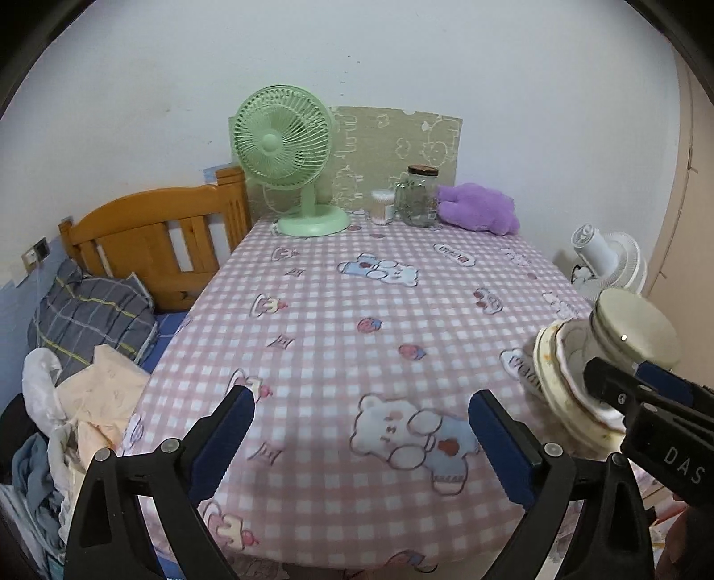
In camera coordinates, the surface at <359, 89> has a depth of 49.2 cm.
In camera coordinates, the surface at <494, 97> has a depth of 47.8 cm.
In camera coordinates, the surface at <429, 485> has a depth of 19.3 cm.
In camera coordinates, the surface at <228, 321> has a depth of 34.4 cm.
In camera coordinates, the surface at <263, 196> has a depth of 66.4 cm.
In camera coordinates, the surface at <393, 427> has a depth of 24.0 cm.
